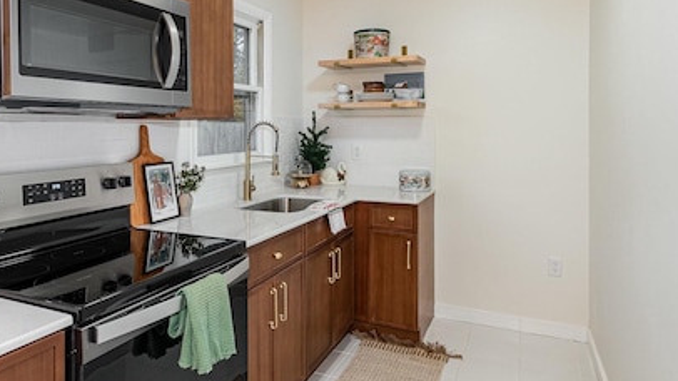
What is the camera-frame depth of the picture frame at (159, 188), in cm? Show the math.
Opposite edges: (158, 162), (166, 220)
Real size across the view ≈ 27.5 cm
Size in pixels = √((166 - 158)² + (220 - 162)²) = 59 px
Focal length ≈ 510 px
Depth = focal length · real size / size in pixels = 510 · 27.5 / 59 = 237.7 cm
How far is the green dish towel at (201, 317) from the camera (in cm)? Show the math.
Opposite edges: (203, 277), (203, 375)
Real size across the view ≈ 30.5 cm
Size in pixels = 375 - 277 = 98 px
Depth = focal length · real size / size in pixels = 510 · 30.5 / 98 = 158.7 cm
